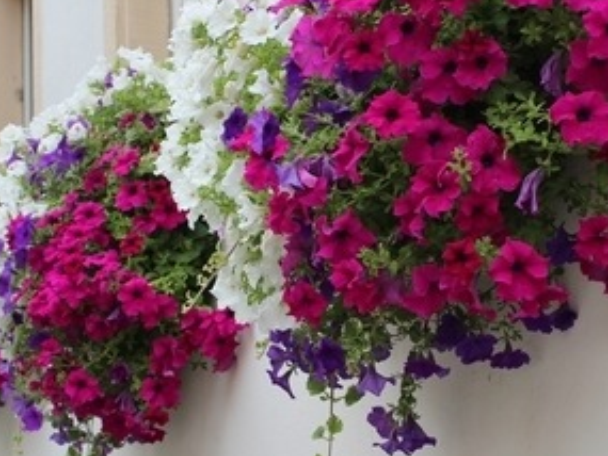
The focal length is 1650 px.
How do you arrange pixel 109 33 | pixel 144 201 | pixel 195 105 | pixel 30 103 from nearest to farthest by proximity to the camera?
1. pixel 195 105
2. pixel 144 201
3. pixel 109 33
4. pixel 30 103

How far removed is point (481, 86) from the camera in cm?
242

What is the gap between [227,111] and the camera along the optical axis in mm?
3023

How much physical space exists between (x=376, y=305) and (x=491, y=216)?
27 cm

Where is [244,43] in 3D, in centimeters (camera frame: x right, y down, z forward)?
(-11, -33, 292)

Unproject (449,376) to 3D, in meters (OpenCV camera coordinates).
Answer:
(0.27, 0.28, 3.10)

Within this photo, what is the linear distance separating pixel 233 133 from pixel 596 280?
747mm

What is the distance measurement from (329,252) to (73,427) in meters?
2.26

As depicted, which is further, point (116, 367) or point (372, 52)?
point (116, 367)

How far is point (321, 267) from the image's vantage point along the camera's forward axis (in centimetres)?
275

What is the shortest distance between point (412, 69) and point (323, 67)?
0.14m

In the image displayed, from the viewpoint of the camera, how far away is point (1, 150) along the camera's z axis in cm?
502

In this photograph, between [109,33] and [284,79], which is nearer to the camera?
[284,79]

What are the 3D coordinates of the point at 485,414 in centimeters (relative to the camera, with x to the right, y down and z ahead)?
(33, 34, 299)

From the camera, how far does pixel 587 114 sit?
7.82ft

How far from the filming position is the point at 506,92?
2.47 metres

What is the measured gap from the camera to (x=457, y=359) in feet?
10.0

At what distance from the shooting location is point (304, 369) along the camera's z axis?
2979 millimetres

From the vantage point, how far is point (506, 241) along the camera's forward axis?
2.44 m

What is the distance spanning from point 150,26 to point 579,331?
2.88 meters

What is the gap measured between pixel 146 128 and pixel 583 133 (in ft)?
7.45

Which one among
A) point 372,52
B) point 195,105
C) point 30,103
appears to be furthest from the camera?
point 30,103

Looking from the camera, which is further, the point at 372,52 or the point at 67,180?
the point at 67,180
